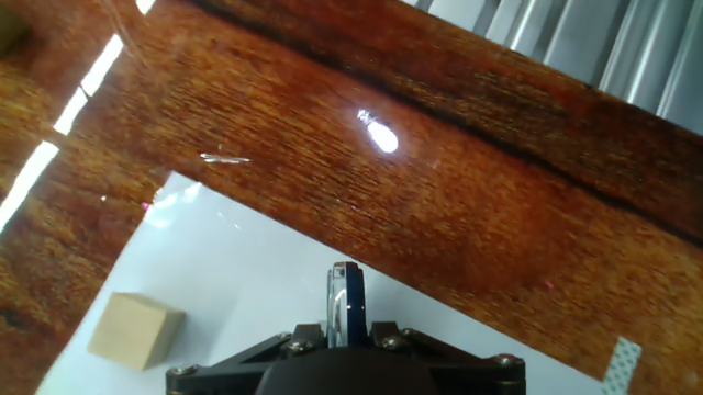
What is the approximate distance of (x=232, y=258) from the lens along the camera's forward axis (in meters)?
0.281

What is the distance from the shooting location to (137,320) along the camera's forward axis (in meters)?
0.243

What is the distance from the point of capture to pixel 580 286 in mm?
284

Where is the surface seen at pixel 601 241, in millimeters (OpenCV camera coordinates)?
(143, 28, 290)

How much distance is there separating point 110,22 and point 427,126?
20.7 centimetres

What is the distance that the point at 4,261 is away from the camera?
276 millimetres

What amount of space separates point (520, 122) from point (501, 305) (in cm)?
11.1

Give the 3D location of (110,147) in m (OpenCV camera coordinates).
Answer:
(-0.143, -0.027, 0.293)

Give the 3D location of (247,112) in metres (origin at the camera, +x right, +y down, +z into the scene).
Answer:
(-0.065, -0.049, 0.300)

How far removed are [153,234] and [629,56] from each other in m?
0.311

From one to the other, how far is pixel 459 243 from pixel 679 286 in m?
0.128

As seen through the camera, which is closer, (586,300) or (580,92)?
(586,300)

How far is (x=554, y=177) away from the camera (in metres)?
0.297

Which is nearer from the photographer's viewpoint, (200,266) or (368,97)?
(200,266)

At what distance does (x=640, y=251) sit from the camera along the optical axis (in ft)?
0.948

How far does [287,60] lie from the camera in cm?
30.8

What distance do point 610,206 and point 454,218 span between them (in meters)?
0.093

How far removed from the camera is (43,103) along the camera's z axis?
29.7 centimetres

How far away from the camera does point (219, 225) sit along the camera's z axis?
28.5cm

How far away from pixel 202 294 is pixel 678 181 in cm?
28.6

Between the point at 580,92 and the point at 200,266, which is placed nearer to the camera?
the point at 200,266
